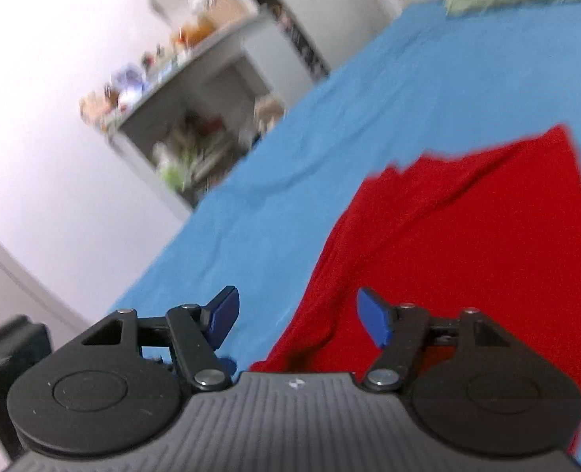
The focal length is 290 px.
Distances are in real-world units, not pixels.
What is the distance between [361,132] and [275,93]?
0.545m

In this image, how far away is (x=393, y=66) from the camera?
63.8 cm

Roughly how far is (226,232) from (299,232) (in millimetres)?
141

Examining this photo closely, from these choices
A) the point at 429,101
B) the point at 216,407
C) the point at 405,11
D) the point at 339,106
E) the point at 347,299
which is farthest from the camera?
the point at 405,11

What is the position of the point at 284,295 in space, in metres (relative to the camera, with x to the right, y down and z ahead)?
(-0.007, 0.063, 0.311)

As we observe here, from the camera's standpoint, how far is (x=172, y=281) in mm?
444

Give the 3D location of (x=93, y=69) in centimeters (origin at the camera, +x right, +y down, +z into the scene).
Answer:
(-96.1, -79.8, 101.4)

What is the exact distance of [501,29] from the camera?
50.5 centimetres

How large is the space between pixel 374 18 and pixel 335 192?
1.484 meters

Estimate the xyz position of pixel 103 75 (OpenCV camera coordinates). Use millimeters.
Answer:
(-914, -771, 1054)

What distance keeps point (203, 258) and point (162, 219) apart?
1000 mm

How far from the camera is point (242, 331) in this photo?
0.305 m

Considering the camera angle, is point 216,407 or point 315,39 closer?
point 216,407

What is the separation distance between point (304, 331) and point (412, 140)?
0.318 m

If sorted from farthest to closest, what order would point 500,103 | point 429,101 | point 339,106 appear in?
point 339,106
point 429,101
point 500,103

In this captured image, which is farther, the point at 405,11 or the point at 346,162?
the point at 405,11

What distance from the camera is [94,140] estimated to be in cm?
110.0

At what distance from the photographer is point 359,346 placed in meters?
0.194

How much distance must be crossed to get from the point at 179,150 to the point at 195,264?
2.816 feet

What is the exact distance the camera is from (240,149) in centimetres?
110.8

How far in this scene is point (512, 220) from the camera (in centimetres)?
20.0

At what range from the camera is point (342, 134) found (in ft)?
1.647

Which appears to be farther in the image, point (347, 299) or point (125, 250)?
point (125, 250)
